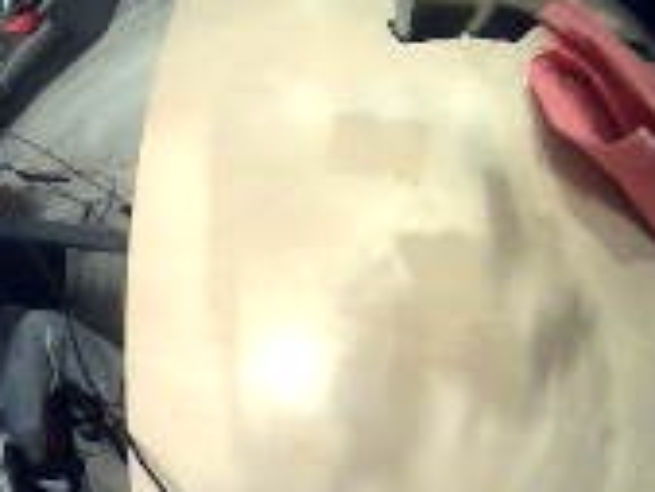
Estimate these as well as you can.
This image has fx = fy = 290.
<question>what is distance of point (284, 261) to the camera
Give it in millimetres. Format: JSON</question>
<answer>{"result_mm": 200}</answer>
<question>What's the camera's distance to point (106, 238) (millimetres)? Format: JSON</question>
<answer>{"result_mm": 897}</answer>
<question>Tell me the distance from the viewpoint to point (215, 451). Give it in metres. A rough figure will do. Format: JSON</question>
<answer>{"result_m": 0.18}</answer>
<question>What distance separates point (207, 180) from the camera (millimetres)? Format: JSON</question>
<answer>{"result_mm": 230}</answer>
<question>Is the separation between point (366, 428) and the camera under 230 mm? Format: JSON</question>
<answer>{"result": true}</answer>
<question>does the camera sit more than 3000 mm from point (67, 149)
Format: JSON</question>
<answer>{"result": false}</answer>
